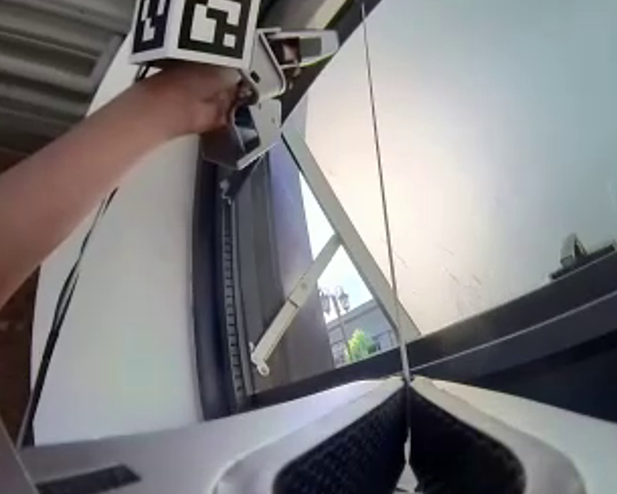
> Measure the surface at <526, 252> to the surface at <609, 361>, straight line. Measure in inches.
16.2 inches
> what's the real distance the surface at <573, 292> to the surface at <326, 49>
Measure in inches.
12.1 inches
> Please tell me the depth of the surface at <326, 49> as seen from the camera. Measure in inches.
11.2 inches
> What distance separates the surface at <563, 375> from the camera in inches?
4.0 inches
